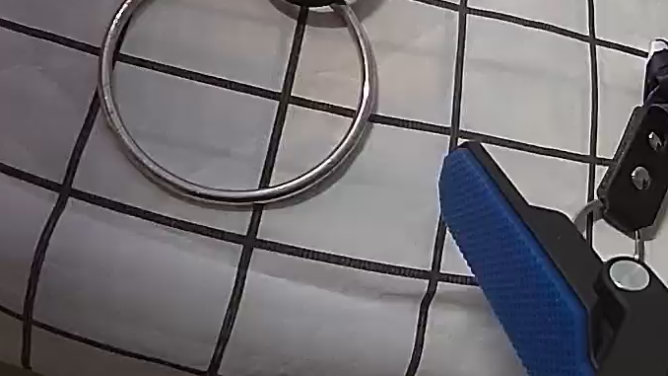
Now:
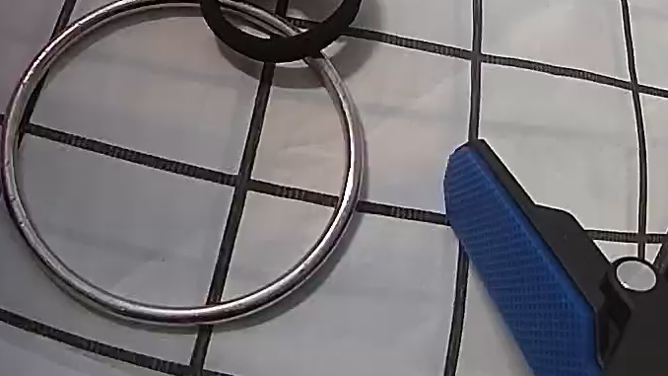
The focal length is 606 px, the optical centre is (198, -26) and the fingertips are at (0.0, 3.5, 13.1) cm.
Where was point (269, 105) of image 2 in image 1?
[304, 40]
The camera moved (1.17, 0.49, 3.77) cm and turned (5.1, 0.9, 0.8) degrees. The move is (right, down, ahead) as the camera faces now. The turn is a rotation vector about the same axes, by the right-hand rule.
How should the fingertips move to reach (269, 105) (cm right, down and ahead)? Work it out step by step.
Same point in image 1: (304, 40)
Lens distortion: small
With the camera's turn undone = (304, 40) rotated by (-5.1, -0.9, -0.8) degrees = (297, 94)
Disparity in x = 297 - 269 = 28 px
Pixels from centre = 297 - 198 = 99 px
Depth = (focal length * move right - pixels from centre * move ahead) / disparity = (606 * 1.17 - 99 * 3.77) / 28 = (709.02 - 373.23) / 28 = 335.79 / 28 = 12.0 cm
Right of the camera = (x - centre x) * depth / focal length = (269 - 198) * 12.0 / 606 = 1.4 cm
Down from the camera = (y - centre y) * depth / focal length = (105 - (-26)) * 12.0 / 606 = 2.6 cm
Offset = (right, down, depth) - fingertips = (1.4, 2.6, 12.0) - (0.0, 3.5, 13.1) = (1.4, -0.9, -1.1) cm
Would the fingertips close on that exact spot? maybe
